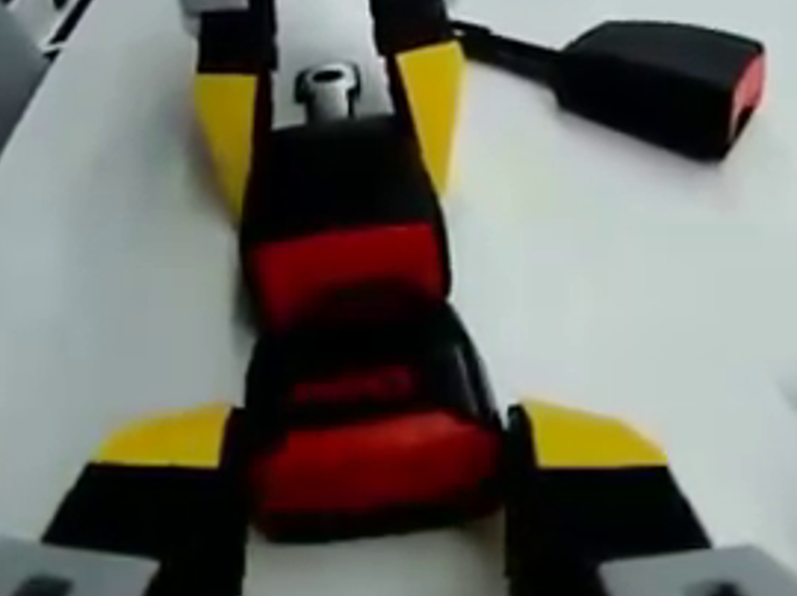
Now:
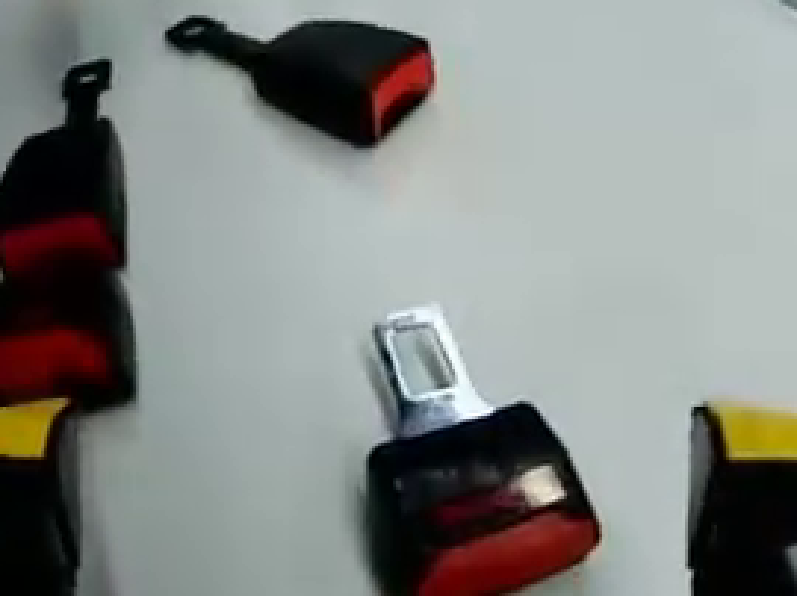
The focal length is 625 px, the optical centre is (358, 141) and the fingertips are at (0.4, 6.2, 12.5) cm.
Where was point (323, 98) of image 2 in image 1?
[657, 105]
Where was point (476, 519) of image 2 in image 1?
out of view
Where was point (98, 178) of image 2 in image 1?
[402, 187]
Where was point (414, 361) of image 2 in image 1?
out of view
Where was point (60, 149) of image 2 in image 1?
[333, 148]
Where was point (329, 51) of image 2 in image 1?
[654, 53]
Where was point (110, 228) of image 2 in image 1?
[436, 245]
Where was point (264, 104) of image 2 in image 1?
[568, 113]
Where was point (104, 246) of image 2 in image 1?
[435, 266]
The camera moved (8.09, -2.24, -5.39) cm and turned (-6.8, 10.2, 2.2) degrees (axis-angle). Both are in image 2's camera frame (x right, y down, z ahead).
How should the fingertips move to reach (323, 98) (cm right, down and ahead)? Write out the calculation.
Match in image 1: (657, 105)
Lens distortion: too large to triangulate
Estimated depth ≈ 25.9 cm
Right of the camera = (x - centre x) · depth / focal length = (323 - 358) · 25.9 / 625 = -1.5 cm
Down from the camera = (y - centre y) · depth / focal length = (98 - 141) · 25.9 / 625 = -1.8 cm
From the fingertips = (right, down, depth) - fingertips = (-1.5, -1.8, 25.9) - (0.4, 6.2, 12.5) = (-1.9, -8.0, 13.4) cm
Is that point where the fingertips would close? no
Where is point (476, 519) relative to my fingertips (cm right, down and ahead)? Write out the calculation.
Match in image 1: out of view, so can't triangulate
Estimated depth ≈ 11.7 cm
Right of the camera ≈ 2.6 cm
Down from the camera ≈ 8.3 cm
From the fingertips = (right, down, depth) - fingertips = (2.6, 8.3, 11.7) - (0.4, 6.2, 12.5) = (2.2, 2.1, -0.8) cm
Is that point where the fingertips would close? no
